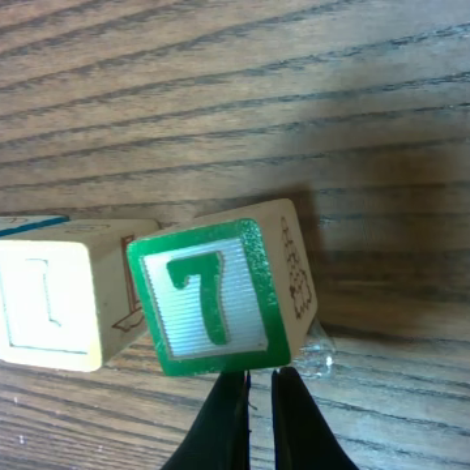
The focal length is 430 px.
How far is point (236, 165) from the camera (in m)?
0.11
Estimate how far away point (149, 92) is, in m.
0.11
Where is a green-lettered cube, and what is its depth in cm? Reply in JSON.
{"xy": [221, 268], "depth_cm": 8.1}
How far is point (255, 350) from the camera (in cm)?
8.2
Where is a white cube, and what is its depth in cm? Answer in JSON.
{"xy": [73, 315], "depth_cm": 9.3}
